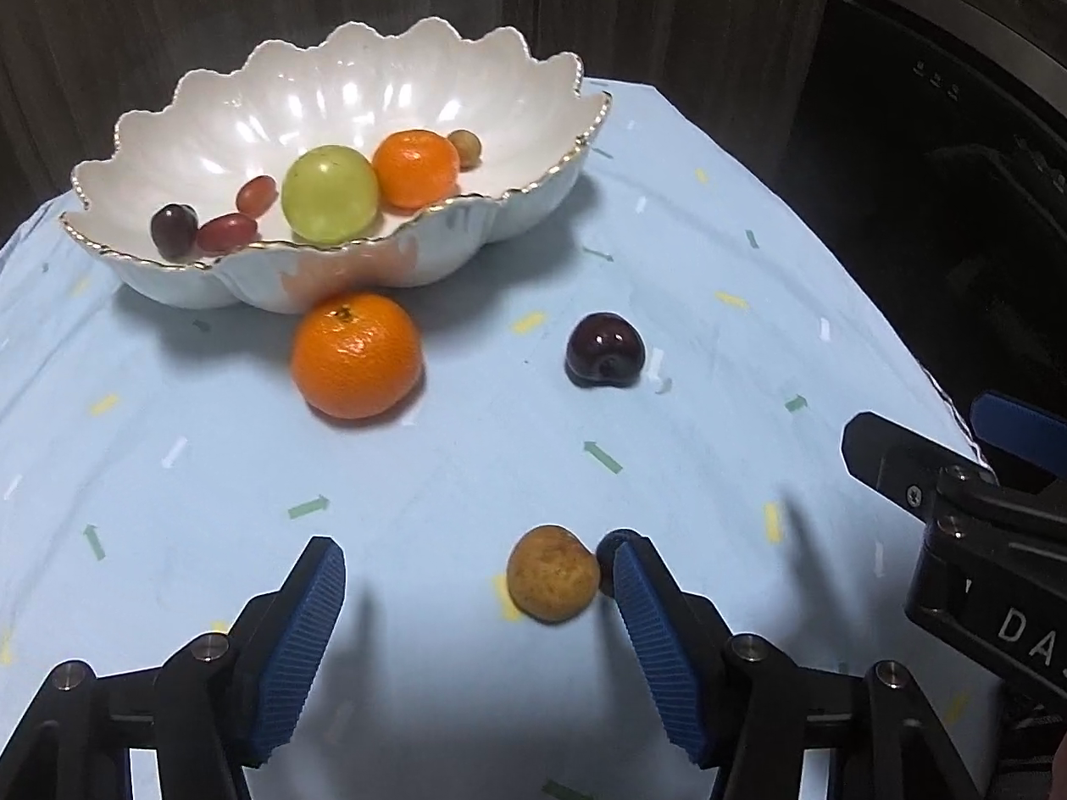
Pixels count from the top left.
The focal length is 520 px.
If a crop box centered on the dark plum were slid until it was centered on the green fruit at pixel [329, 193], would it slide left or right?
Left.

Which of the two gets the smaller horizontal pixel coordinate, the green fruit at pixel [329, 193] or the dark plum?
The green fruit.

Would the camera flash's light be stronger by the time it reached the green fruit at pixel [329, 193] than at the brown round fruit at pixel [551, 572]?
No.

